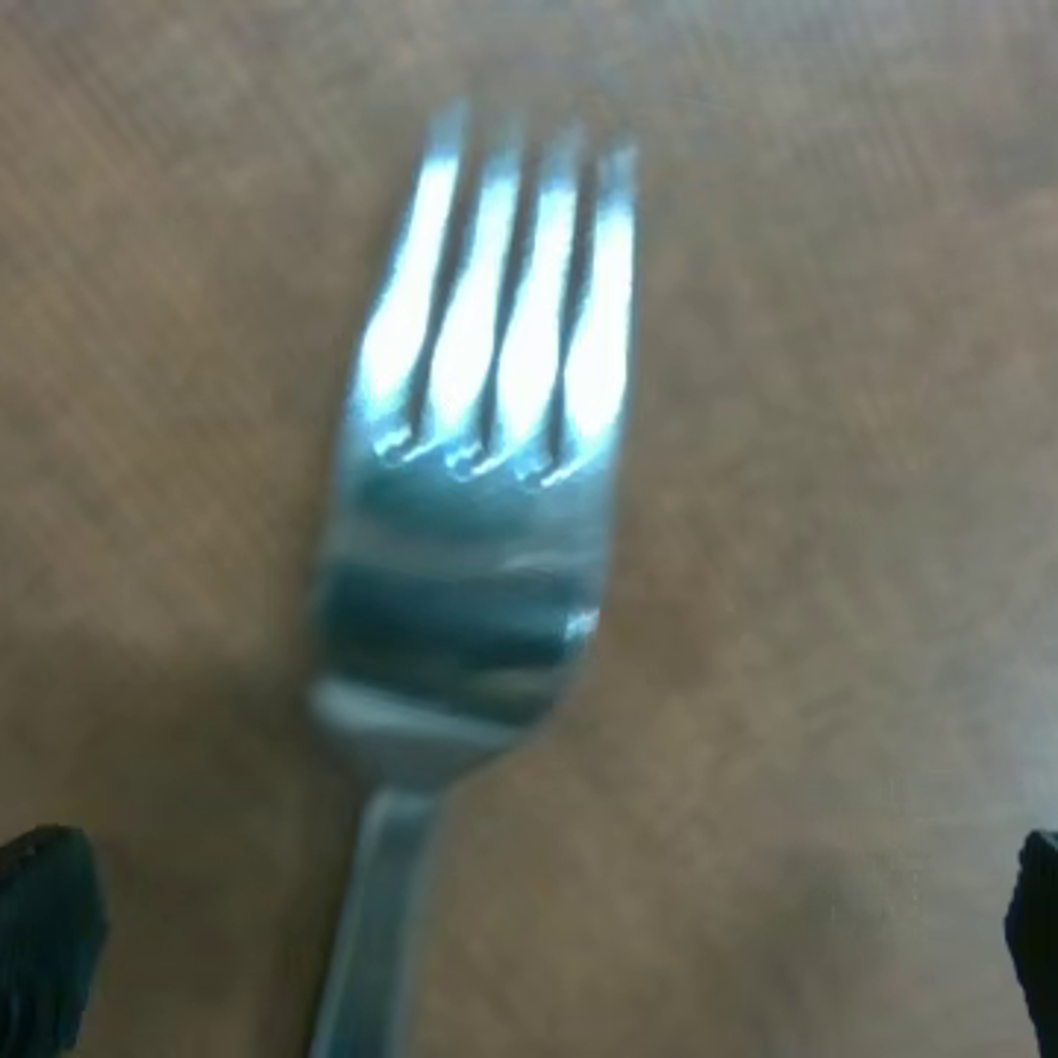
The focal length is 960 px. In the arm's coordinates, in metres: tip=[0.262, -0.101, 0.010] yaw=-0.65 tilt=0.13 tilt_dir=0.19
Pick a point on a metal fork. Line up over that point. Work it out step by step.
Metal fork: at (483, 412)
Spot straight below the gripper: (527, 754)
Gap right in the image ≈ -0.005 m
Gap up in the image ≈ 0.043 m
Image right, in the arm's axes = (cos(yaw), sin(yaw)) = (cos(-0.65), sin(-0.65)) = (0.796, -0.605)
Image up, in the arm's axes = (-sin(yaw), cos(yaw)) = (0.605, 0.796)
Move = gap right × image right + gap up × image up = -0.005 × (0.796, -0.605) + 0.043 × (0.605, 0.796) = (0.022, 0.037) m
Target = tip + move = (0.262, -0.101) + (0.022, 0.037) = (0.284, -0.064) m
Distance to move = √(0.022² + 0.037²) = 0.043 m
Lined up before moving (within 0.02 m)? 0.043 ≥ 0.02, so no
